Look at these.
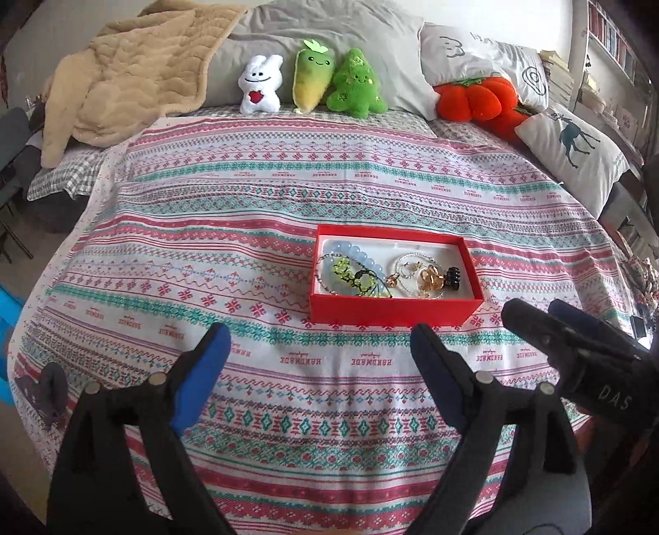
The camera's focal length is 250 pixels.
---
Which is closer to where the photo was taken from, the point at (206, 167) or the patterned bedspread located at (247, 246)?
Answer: The patterned bedspread located at (247, 246)
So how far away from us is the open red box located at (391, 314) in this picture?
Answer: 23.9 cm
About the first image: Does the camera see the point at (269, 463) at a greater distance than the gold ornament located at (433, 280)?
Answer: Nope
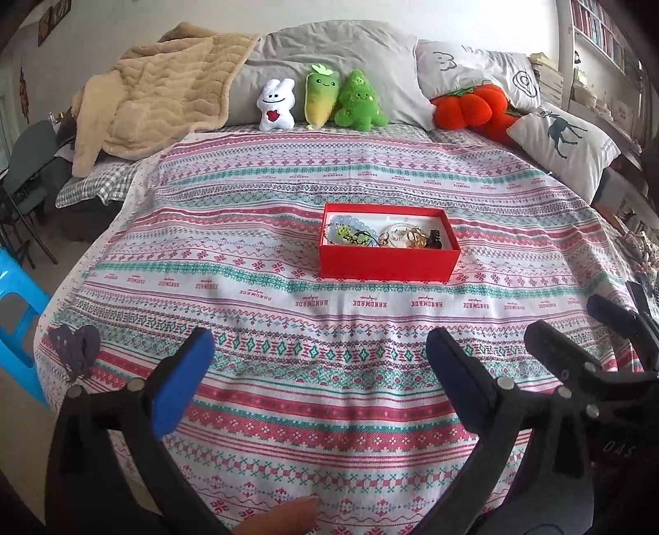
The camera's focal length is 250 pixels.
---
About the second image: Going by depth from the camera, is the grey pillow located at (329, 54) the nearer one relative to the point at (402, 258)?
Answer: Nope
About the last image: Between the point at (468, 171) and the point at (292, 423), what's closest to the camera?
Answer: The point at (292, 423)
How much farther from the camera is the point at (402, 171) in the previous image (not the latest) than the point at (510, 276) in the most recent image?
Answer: 12.0 cm
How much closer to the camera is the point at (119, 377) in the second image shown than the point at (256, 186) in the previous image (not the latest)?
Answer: 15.8 cm
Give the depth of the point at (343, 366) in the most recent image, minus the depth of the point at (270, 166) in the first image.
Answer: -18.5 cm
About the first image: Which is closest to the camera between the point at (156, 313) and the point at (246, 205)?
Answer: The point at (156, 313)
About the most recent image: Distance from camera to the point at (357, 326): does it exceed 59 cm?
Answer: Nope
